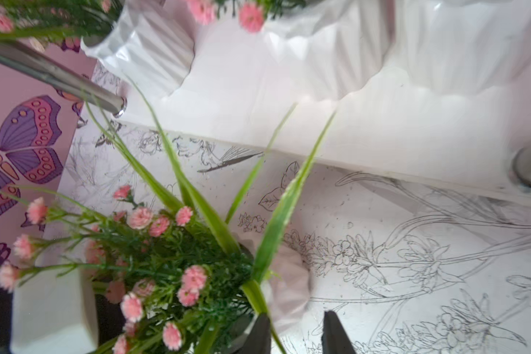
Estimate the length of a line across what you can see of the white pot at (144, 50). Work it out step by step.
Real size: about 8.5 cm
Opposite edges: (119, 77), (168, 15)
Size in the image = sqrt((168 - 119)^2 + (77 - 15)^2) = 79 px
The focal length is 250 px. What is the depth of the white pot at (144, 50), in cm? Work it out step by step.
Depth = focal length * real size / size in the image = 250 * 8.5 / 79 = 26.9 cm
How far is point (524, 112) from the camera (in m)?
0.155
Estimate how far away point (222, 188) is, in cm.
33.1
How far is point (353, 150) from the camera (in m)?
0.197
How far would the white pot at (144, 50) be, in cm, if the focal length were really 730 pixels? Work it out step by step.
Depth = focal length * real size / size in the image = 730 * 8.5 / 79 = 78.5 cm
